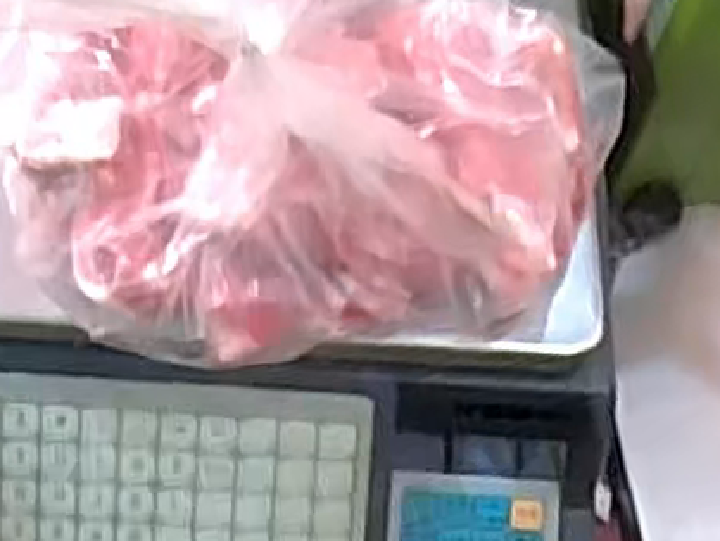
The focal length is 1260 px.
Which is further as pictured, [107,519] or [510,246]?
[107,519]

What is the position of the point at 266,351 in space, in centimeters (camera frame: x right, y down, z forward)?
(-3.6, 3.1, 49.1)

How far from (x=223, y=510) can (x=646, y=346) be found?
28.4cm

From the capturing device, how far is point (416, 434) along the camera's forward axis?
569 millimetres

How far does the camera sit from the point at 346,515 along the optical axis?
543mm

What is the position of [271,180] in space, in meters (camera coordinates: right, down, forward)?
(-0.032, -0.033, 0.464)

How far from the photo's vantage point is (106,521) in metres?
0.54

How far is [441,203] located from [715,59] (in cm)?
23.7

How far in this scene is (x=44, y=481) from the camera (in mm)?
533

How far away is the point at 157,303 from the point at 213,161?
0.06 meters

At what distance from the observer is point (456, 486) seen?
0.57 m

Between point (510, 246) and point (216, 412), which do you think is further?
point (216, 412)

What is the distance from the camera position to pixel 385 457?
54.1 cm

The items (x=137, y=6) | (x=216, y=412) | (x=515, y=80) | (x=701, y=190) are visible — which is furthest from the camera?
(x=701, y=190)

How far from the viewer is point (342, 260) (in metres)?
0.48

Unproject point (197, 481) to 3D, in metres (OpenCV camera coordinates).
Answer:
(-0.069, 0.090, 0.539)

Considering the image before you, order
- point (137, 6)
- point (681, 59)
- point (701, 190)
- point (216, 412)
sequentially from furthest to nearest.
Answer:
point (701, 190) → point (681, 59) → point (216, 412) → point (137, 6)

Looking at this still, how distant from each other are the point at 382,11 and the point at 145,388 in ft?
0.61

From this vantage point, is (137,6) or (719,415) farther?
(719,415)

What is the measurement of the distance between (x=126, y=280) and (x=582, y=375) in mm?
194

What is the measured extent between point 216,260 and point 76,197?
60 mm

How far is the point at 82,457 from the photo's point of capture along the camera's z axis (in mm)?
532

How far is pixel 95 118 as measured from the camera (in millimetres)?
483
